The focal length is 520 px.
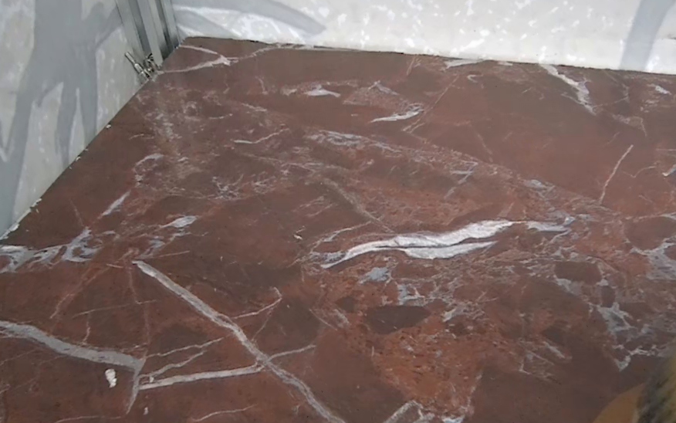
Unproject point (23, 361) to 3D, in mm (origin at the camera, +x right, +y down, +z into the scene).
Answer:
(-134, 60, 215)

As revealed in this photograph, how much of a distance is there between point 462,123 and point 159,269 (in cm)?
20.0

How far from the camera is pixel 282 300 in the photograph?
0.773ft

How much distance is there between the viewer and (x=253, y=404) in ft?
0.646

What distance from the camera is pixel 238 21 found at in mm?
467

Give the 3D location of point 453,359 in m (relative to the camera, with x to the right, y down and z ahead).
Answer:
(0.047, 0.058, 0.209)

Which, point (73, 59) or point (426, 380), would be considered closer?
point (426, 380)

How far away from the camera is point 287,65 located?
0.398 meters

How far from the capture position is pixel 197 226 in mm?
274

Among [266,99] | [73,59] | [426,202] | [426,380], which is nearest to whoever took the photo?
[426,380]

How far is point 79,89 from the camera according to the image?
1.357ft

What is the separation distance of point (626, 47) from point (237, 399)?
379mm

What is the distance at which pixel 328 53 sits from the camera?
0.409 m

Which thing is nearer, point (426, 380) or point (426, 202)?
point (426, 380)

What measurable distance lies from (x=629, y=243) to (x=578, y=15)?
214mm

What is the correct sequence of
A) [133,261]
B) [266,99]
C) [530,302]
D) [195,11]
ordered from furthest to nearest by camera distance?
[195,11]
[266,99]
[133,261]
[530,302]

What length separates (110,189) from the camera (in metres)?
0.300

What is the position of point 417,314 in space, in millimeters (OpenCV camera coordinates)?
(35, 44, 227)

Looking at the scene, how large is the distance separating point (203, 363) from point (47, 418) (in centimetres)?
6.2

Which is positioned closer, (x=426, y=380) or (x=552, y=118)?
(x=426, y=380)

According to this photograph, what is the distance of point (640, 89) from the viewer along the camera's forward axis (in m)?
0.358

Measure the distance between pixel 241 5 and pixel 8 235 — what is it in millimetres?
270

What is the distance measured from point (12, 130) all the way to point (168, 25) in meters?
0.166
